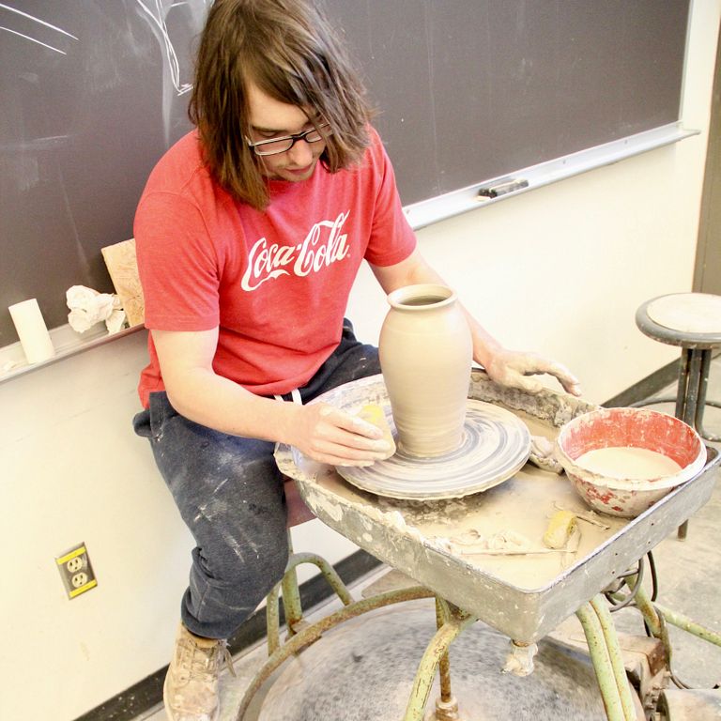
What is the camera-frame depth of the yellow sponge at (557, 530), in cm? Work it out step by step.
Edge pixels: (566, 510), (552, 549)
Actual size parallel to the image plane ≈ 5.4 cm
Size in the image = √((566 − 552)² + (549 − 510)²) = 41 px
Focal length ≈ 800 px
Depth = focal length × actual size / size in the image = 800 × 5.4 / 41 = 105.4 cm
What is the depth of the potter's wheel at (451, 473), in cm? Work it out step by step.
Edge pixels: (367, 492), (517, 416)
Actual size parallel to the image plane ≈ 24.4 cm
Size in the image = √((517 − 367)² + (492 − 416)²) = 168 px
Depth = focal length × actual size / size in the image = 800 × 24.4 / 168 = 116.2 cm
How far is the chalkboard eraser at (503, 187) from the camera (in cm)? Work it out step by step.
Edge pixels: (477, 196), (528, 180)
Actual size parallel to the image plane ≈ 13.4 cm
Size in the image = √((528 − 477)² + (196 − 180)²) = 53 px
Depth = focal length × actual size / size in the image = 800 × 13.4 / 53 = 202.3 cm
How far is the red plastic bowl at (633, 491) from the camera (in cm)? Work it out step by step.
Edge pixels: (555, 453), (707, 453)
Actual size parallel to the image plane ≈ 21.3 cm
Size in the image = 707 − 555 = 152 px
Depth = focal length × actual size / size in the image = 800 × 21.3 / 152 = 112.1 cm
